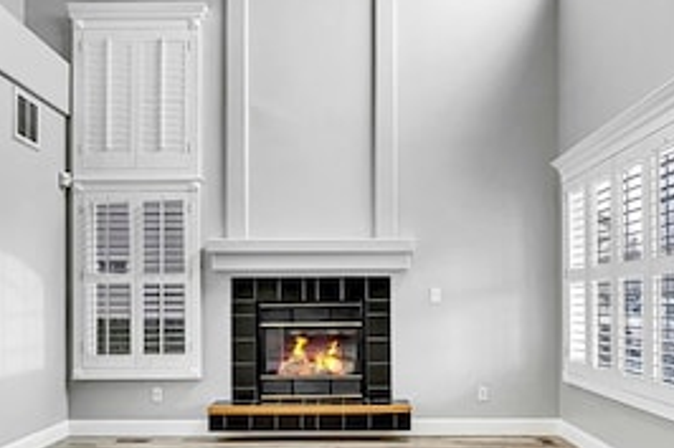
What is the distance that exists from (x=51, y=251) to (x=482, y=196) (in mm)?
3489

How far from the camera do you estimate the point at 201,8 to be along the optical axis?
710 centimetres

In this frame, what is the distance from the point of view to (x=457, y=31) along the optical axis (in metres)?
7.18

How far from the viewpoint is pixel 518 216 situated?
702 cm

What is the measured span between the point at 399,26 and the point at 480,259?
6.71ft

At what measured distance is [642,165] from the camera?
15.8ft

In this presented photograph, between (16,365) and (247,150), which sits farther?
(247,150)

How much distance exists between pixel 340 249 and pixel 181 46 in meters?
2.12

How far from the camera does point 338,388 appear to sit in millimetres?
7034

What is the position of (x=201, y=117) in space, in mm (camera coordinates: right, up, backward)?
(-1119, 859, -7073)

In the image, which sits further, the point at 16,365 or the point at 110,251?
the point at 110,251

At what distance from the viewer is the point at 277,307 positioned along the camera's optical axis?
7040mm

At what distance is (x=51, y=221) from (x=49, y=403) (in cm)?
141

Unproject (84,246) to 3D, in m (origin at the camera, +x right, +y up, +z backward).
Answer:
(-2.06, -0.20, -6.92)

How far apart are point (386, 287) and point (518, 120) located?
5.80 ft

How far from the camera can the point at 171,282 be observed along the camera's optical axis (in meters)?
6.91

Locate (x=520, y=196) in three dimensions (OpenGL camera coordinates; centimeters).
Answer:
(152, 22, -705)

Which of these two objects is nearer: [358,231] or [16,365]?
[16,365]

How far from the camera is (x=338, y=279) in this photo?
7056mm

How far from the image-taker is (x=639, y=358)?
15.9 feet

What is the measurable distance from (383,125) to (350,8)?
1014 millimetres
